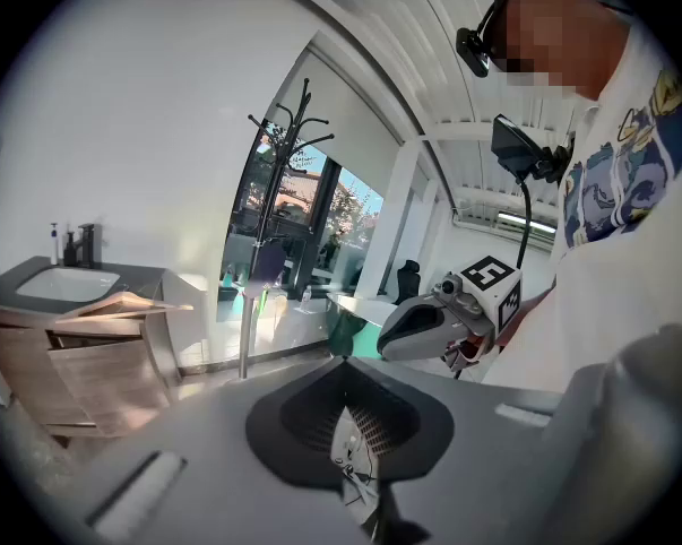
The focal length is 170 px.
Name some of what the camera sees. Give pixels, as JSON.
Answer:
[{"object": "hanger", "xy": [121, 305]}]

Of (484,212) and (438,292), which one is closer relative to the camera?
(438,292)

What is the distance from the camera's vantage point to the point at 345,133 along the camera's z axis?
4.241 ft

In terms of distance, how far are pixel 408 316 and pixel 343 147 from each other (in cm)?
163.7

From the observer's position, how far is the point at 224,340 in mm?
957

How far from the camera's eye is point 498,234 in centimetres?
310.4

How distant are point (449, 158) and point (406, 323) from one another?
3155 mm

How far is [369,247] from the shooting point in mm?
2263

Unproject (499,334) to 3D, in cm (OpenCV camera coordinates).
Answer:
(18.9, 7.4, 15.2)

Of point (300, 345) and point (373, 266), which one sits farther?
point (373, 266)

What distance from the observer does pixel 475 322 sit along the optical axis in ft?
0.51

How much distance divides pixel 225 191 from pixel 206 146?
9.87 inches

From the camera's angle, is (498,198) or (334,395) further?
(498,198)

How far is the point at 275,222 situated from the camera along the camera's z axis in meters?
1.26

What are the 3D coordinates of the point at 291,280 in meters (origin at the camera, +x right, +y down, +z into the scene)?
(-0.471, 0.080, 1.582)

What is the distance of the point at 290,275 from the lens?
1555mm

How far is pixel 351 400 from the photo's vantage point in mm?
94

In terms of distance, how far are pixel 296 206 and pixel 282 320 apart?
94.9 centimetres
